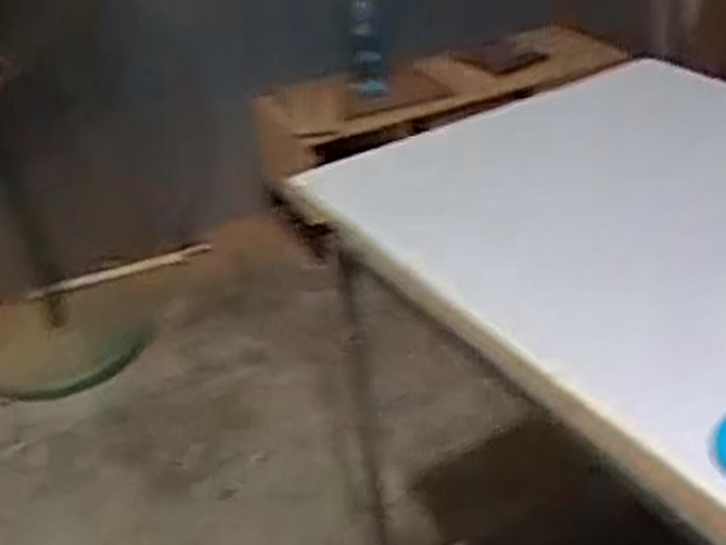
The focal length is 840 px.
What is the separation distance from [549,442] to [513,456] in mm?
86

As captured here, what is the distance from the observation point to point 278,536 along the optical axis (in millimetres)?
1969

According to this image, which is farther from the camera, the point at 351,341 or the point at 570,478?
the point at 351,341

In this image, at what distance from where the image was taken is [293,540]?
1977 mm

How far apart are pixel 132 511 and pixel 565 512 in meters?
1.006

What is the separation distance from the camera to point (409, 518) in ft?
6.367

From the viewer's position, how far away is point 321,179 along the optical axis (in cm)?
141.7

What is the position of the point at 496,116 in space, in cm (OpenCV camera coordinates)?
(24.1, -28.1, 151.3)

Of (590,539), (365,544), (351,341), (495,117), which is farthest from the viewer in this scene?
(351,341)

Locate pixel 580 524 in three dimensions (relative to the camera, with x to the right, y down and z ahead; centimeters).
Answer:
(46.6, 54.2, 179.6)

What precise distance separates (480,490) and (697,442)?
1.602 feet

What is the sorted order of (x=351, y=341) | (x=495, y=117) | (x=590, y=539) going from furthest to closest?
(x=351, y=341) > (x=590, y=539) > (x=495, y=117)

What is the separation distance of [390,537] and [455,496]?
0.226m

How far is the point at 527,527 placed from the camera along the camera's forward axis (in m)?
1.806

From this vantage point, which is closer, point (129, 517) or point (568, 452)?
point (568, 452)

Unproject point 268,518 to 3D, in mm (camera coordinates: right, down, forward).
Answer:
(-221, 577, 1987)

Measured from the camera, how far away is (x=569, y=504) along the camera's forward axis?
1.804 meters

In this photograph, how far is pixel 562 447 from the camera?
71.01 inches

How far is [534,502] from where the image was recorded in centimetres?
181.4

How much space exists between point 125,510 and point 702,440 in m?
1.330

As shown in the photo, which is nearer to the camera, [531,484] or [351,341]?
[531,484]

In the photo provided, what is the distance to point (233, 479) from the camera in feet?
6.909

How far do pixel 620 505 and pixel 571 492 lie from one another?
10.5cm
